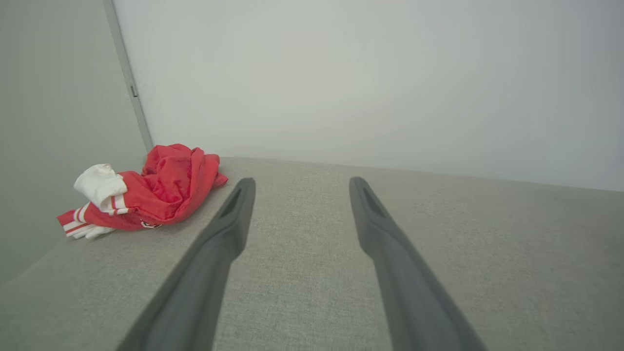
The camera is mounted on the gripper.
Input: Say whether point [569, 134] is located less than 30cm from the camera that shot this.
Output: No.
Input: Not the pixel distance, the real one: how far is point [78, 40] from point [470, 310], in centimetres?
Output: Looks like 89.1cm.
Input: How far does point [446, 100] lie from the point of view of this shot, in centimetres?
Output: 59.9cm.
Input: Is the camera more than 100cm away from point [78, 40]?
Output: No.
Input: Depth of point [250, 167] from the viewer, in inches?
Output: Somewhere near 19.1in.
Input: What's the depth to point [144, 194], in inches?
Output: Point [144, 194] sits about 11.8in away.
